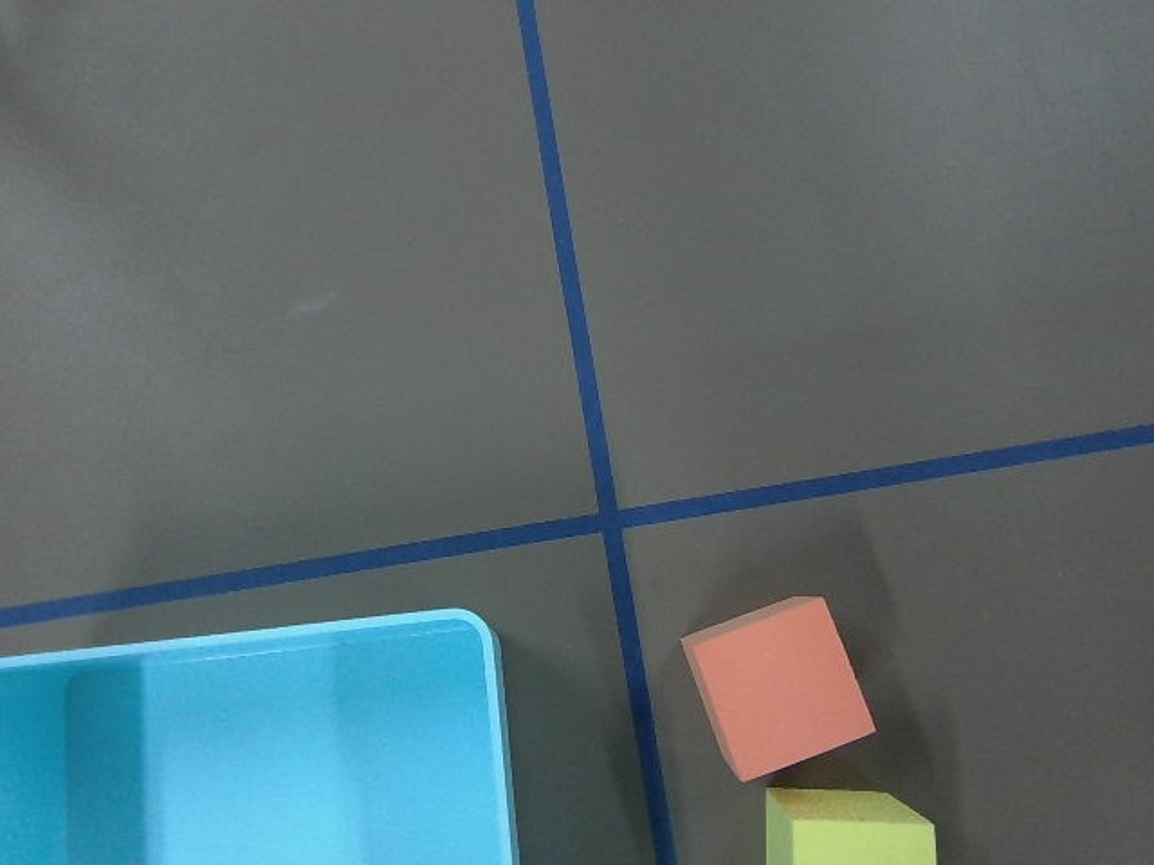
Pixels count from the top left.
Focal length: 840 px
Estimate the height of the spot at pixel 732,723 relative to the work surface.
2.2 inches
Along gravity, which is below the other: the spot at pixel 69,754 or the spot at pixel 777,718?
the spot at pixel 69,754
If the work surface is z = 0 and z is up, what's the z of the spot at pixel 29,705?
0.8 inches
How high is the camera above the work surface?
17.5 inches
